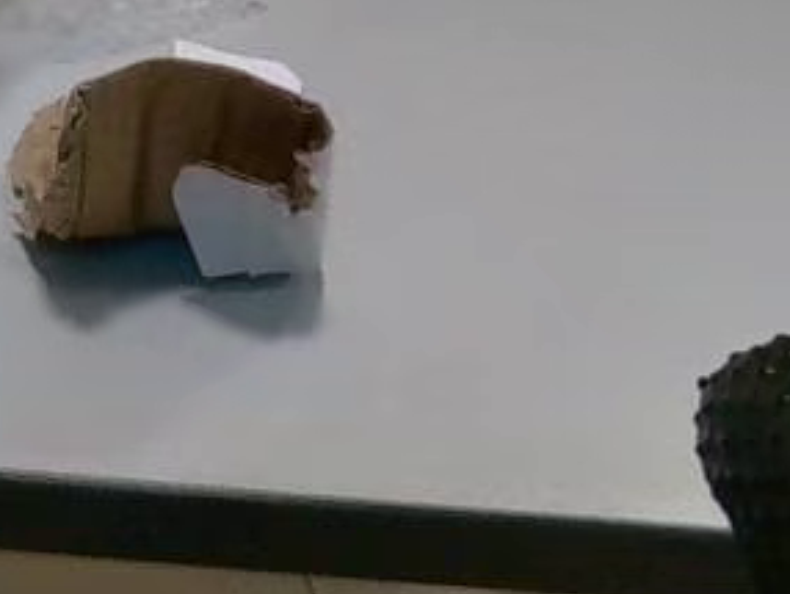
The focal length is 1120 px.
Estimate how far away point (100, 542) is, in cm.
17.0
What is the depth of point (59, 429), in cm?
17.0
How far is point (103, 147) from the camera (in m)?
0.17
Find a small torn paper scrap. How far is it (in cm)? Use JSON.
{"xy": [203, 142], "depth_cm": 17.6}
